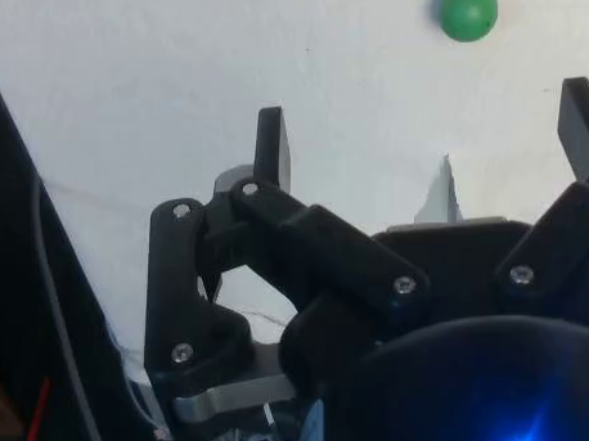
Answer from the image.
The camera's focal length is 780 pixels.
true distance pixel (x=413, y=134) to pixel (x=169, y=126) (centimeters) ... 21
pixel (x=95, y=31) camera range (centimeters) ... 62
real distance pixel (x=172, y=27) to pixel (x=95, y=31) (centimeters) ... 6
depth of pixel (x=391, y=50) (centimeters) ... 62
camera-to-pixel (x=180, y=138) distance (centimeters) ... 69
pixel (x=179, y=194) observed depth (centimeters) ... 75
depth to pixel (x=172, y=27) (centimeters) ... 61
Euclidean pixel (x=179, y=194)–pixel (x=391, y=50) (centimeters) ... 25
